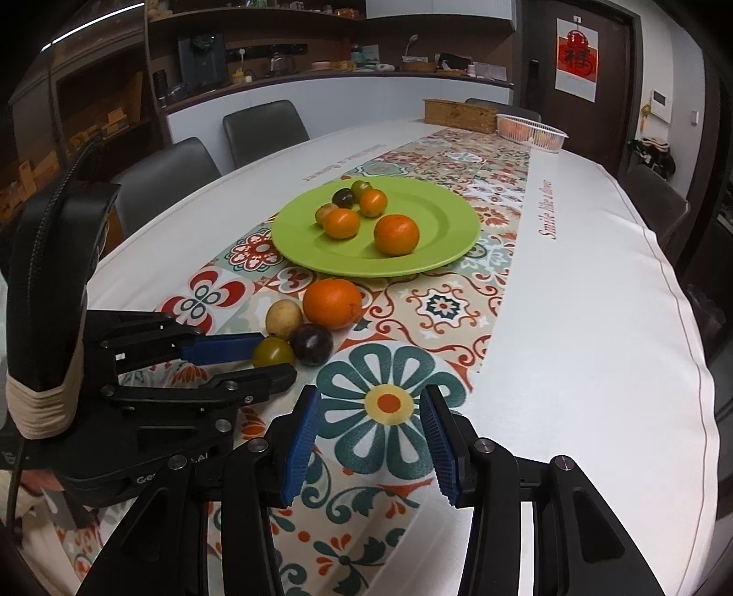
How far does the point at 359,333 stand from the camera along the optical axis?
0.20m

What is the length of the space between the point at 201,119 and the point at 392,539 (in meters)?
1.25

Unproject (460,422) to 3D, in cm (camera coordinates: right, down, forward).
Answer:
(3.1, 3.8, 9.1)

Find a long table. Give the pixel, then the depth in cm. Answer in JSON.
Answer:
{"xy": [596, 294], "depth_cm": 22.1}

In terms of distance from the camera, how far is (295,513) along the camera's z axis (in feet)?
0.39

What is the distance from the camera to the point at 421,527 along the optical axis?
11.3 cm

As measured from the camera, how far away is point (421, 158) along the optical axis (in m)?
0.50

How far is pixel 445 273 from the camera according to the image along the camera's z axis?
24.5 centimetres

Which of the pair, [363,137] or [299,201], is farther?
[363,137]

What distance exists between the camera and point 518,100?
135.2cm

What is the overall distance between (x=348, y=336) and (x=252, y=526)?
158mm

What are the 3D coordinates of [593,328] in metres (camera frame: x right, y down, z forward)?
(0.197, 0.011, 0.193)

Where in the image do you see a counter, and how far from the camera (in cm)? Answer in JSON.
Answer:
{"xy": [321, 78], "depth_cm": 111.1}

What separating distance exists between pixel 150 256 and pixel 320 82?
55.72 inches

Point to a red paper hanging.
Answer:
[576, 60]

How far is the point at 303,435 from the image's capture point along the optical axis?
0.09 m

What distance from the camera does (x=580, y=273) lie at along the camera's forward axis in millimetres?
242

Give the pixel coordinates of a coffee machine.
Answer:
(202, 62)

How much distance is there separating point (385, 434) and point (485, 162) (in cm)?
56.9

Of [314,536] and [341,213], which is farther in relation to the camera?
[341,213]

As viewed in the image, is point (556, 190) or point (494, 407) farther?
point (556, 190)
